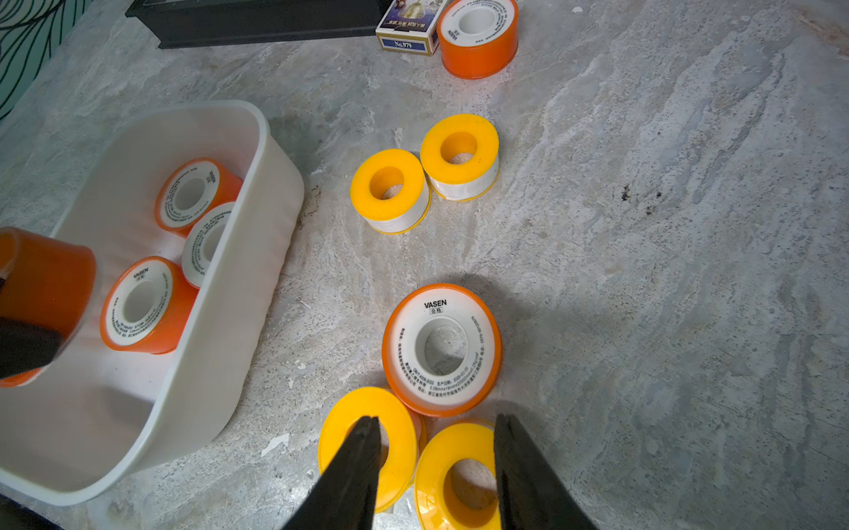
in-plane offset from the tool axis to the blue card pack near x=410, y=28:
left by 2.2 cm and up by 14.6 cm
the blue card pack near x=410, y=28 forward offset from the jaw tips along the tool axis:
27.5 cm
